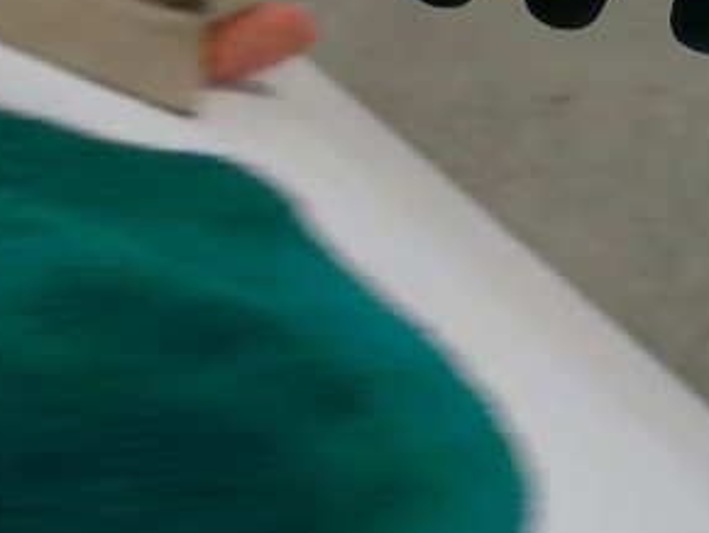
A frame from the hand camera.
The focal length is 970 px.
Which of the surface at column 228, row 45 and the surface at column 700, row 216 is at the front, depth-wise? -> The surface at column 228, row 45
I want to know how far the surface at column 480, row 91 is from the surface at column 639, row 480. (Unit: centimetres) -> 42.3 centimeters
How far is the surface at column 147, row 50 from me, looking through this camera? (Unit: centimetres) -> 48.2 centimeters
closer one? the surface at column 639, row 480 / the surface at column 519, row 238 -> The surface at column 639, row 480
how far is it the surface at column 228, row 45 to the surface at column 147, row 50
(Unit: centimetres) -> 9.0 centimeters
Need depth of the surface at column 556, row 55 from the camera. (Unit: centimetres) -> 76.1 centimeters
Tell me how far into the scene the surface at column 480, row 91 sits, measured from the camera. (Unit: centimetres) -> 79.6 centimeters
